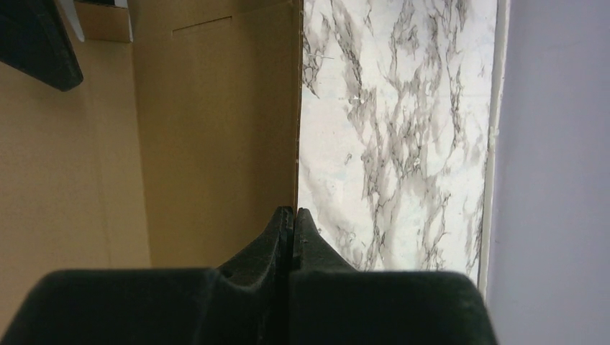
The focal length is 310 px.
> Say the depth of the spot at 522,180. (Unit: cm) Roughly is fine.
44 cm
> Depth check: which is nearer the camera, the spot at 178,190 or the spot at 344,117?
the spot at 178,190
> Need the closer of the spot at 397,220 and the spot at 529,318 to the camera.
the spot at 397,220
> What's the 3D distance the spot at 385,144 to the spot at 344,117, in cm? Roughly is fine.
6 cm
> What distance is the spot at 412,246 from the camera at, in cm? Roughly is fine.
39 cm
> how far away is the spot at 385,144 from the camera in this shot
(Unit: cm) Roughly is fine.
34 cm
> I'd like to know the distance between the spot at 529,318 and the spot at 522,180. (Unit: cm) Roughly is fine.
21 cm
